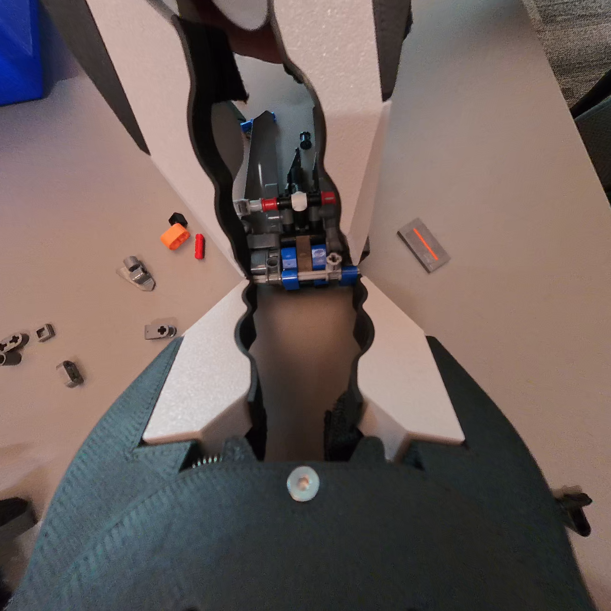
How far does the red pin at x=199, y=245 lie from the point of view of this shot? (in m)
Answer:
approx. 0.154 m
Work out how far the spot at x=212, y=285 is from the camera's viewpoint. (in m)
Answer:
approx. 0.154 m
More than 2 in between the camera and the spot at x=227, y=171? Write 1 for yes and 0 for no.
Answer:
1
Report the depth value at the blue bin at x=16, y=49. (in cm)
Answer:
approx. 14.6 cm
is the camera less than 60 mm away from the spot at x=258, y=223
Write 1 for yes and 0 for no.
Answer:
0
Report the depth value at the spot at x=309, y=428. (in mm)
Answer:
approx. 139 mm
